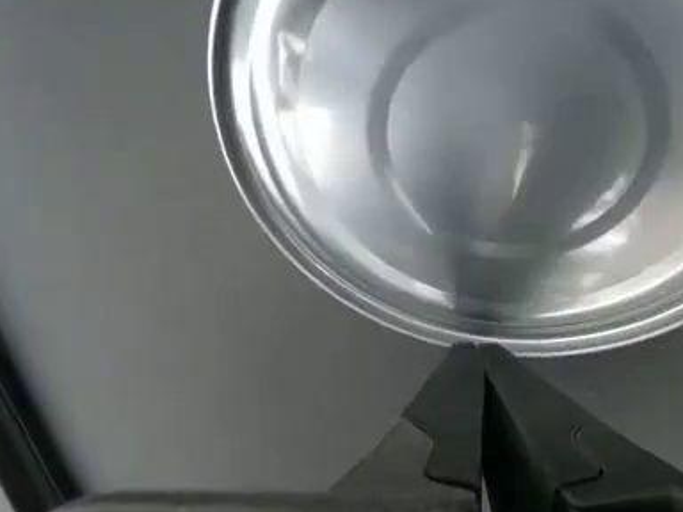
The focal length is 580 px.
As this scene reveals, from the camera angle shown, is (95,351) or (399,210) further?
(95,351)

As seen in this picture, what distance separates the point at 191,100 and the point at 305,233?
4.4 cm

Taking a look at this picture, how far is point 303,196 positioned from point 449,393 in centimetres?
7.1

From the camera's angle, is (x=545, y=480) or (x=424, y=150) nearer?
(x=545, y=480)

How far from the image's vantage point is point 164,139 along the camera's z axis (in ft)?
0.491

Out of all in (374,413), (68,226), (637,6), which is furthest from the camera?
(68,226)

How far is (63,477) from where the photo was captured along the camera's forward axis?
164 millimetres

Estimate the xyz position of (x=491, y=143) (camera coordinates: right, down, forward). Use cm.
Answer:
(3.3, -2.5, 12.4)

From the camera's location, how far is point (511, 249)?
12.6cm

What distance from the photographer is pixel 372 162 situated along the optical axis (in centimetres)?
13.3

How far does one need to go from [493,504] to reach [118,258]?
0.115 meters

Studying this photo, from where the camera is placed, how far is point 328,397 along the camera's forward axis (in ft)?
0.462

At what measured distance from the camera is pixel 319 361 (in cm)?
14.1

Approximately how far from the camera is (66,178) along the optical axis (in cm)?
15.9

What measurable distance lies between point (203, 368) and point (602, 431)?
0.355 feet

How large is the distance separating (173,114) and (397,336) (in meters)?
0.077

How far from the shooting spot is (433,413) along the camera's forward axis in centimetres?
7.4

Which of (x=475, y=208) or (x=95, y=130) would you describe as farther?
(x=95, y=130)

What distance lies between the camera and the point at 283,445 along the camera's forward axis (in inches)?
5.72

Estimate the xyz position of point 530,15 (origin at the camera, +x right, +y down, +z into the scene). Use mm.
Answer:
(40, -51, 119)

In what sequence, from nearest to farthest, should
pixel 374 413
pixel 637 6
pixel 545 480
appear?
pixel 545 480 → pixel 637 6 → pixel 374 413

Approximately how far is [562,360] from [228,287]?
0.271 ft

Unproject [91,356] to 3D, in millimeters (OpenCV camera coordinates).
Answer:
(-66, 27, 162)
